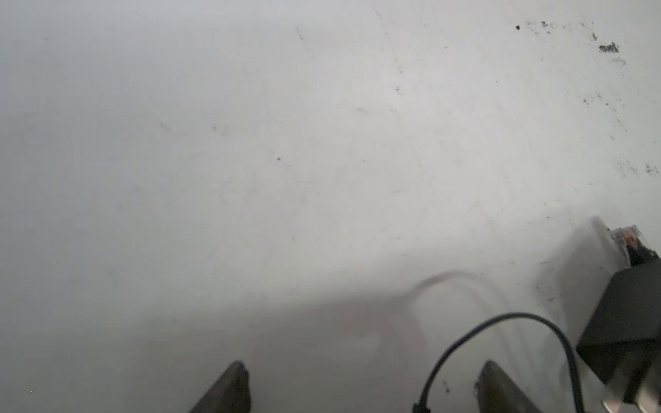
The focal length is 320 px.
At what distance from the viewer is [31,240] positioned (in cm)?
10.9

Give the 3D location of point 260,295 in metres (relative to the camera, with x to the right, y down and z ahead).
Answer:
(-0.023, 0.028, 0.115)

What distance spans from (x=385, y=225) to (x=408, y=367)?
5.0cm

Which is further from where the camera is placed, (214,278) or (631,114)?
(631,114)

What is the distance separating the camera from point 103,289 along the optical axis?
107 mm

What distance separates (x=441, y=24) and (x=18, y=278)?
23.0 cm

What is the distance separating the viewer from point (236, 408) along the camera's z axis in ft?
0.298

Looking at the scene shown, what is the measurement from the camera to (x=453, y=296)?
0.418ft

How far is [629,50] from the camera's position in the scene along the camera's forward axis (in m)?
0.246

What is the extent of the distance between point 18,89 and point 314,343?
13.7cm

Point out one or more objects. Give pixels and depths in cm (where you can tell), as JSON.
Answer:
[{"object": "small black cube adapter", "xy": [658, 335], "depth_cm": 10.2}, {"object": "white tabletop", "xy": [251, 109], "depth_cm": 14.5}, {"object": "clear plug", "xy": [627, 242]}]

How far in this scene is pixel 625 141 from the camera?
0.194 meters

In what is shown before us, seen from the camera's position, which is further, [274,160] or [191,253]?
[274,160]

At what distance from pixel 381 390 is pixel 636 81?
0.958 ft

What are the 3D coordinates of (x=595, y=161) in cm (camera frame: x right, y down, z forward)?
(15.8, -2.5, 17.9)

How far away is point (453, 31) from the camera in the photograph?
0.661 feet

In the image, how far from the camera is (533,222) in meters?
0.151

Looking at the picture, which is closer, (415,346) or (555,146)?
(415,346)
